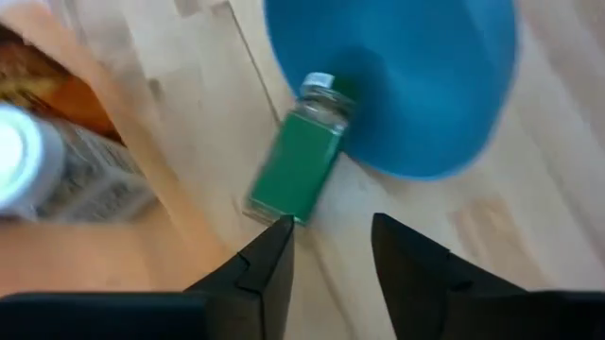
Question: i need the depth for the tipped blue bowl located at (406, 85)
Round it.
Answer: 0.22 meters

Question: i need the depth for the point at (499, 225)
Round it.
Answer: 0.23 meters

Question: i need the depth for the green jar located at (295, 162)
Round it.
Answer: 0.19 meters

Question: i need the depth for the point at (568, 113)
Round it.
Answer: 0.24 meters

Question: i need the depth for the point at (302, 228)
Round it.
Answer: 0.23 meters

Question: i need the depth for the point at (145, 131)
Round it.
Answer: 0.24 meters

